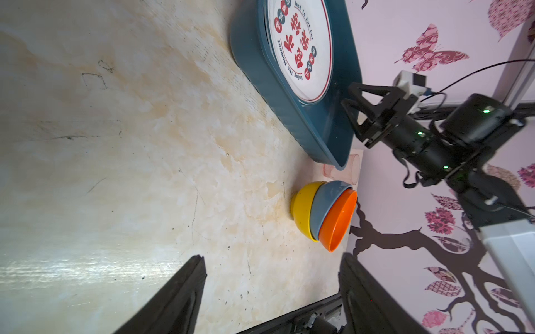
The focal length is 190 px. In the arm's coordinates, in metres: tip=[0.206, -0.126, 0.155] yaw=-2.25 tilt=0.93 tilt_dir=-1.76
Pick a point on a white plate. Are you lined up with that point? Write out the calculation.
White plate: at (299, 27)
Spot straight below the gripper: (155, 205)
Error right in the picture: about 0.217 m
Error up in the picture: about 0.241 m
Picture right, in the arm's axes = (cos(yaw), sin(yaw)) = (cos(-2.25), sin(-2.25)) = (-0.628, -0.778)
Picture up, in the arm's axes = (-sin(yaw), cos(yaw)) = (0.778, -0.628)
Move = error right * picture right + error up * picture up = 0.217 * (-0.628, -0.778) + 0.241 * (0.778, -0.628) = (0.051, -0.320) m
New position = tip + move = (0.206, -0.126) + (0.051, -0.320) = (0.257, -0.446) m
Distance to move = sqrt(0.051^2 + (-0.320)^2) = 0.324 m
Lined up (within 0.02 m)? 0.324 >= 0.02, so no
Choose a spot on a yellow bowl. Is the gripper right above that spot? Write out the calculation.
Yellow bowl: at (301, 199)
Spot straight below the gripper: (155, 205)
Error right in the picture: about 0.234 m
Error up in the picture: about -0.040 m (measured in the arm's xy plane; from this camera angle, the point appears above the landing spot)
Picture right, in the arm's axes = (cos(yaw), sin(yaw)) = (cos(-2.25), sin(-2.25)) = (-0.628, -0.778)
Picture up, in the arm's axes = (-sin(yaw), cos(yaw)) = (0.778, -0.628)
Move = error right * picture right + error up * picture up = 0.234 * (-0.628, -0.778) + (-0.040) * (0.778, -0.628) = (-0.178, -0.157) m
New position = tip + move = (0.206, -0.126) + (-0.178, -0.157) = (0.028, -0.283) m
Distance to move = sqrt((-0.178)^2 + (-0.157)^2) = 0.237 m
Lined up (within 0.02 m)? 0.237 >= 0.02, so no
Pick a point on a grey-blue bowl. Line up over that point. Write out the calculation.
Grey-blue bowl: at (329, 191)
Spot straight below the gripper: (155, 205)
Error right in the picture: about 0.243 m
Error up in the picture: about -0.020 m (measured in the arm's xy plane; from this camera angle, the point appears above the landing spot)
Picture right, in the arm's axes = (cos(yaw), sin(yaw)) = (cos(-2.25), sin(-2.25)) = (-0.628, -0.778)
Picture up, in the arm's axes = (-sin(yaw), cos(yaw)) = (0.778, -0.628)
Move = error right * picture right + error up * picture up = 0.243 * (-0.628, -0.778) + (-0.020) * (0.778, -0.628) = (-0.168, -0.176) m
New position = tip + move = (0.206, -0.126) + (-0.168, -0.176) = (0.038, -0.302) m
Distance to move = sqrt((-0.168)^2 + (-0.176)^2) = 0.243 m
Lined up already (within 0.02 m)? 0.243 >= 0.02, so no
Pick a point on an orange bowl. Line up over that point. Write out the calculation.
Orange bowl: at (329, 230)
Spot straight below the gripper: (155, 205)
Error right in the picture: about 0.223 m
Error up in the picture: about -0.074 m
Picture right, in the arm's axes = (cos(yaw), sin(yaw)) = (cos(-2.25), sin(-2.25)) = (-0.628, -0.778)
Picture up, in the arm's axes = (-sin(yaw), cos(yaw)) = (0.778, -0.628)
Move = error right * picture right + error up * picture up = 0.223 * (-0.628, -0.778) + (-0.074) * (0.778, -0.628) = (-0.198, -0.127) m
New position = tip + move = (0.206, -0.126) + (-0.198, -0.127) = (0.008, -0.253) m
Distance to move = sqrt((-0.198)^2 + (-0.127)^2) = 0.235 m
Lined up already (within 0.02 m)? 0.235 >= 0.02, so no
